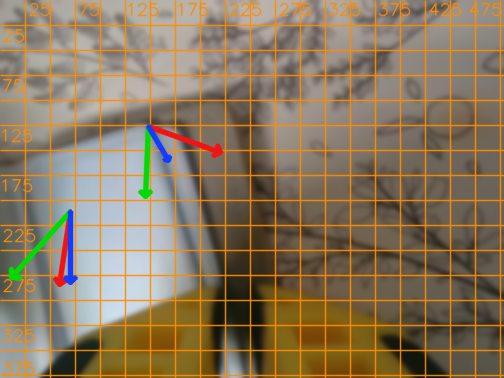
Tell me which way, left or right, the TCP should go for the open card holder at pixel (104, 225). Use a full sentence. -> Horizontally, the open card holder at pixel (104, 225) is offset from the gripper to the left.
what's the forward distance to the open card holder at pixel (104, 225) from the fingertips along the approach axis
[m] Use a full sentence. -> The approach-axis offset between the TCP and the open card holder at pixel (104, 225) is 0.022 m.
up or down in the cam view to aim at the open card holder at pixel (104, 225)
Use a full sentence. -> Judging by the wrist camera, the tool tip reaches alignment with the open card holder at pixel (104, 225) by moving up.
